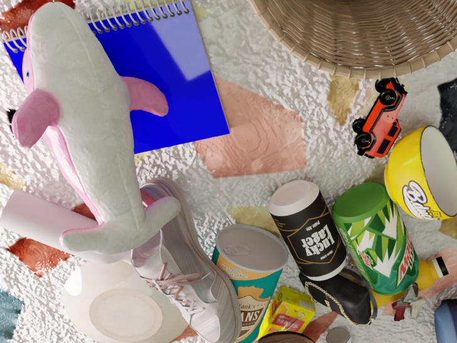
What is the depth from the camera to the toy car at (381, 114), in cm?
70.3
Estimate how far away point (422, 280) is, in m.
0.836
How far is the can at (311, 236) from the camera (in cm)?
77.4
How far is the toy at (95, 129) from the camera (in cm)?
63.1
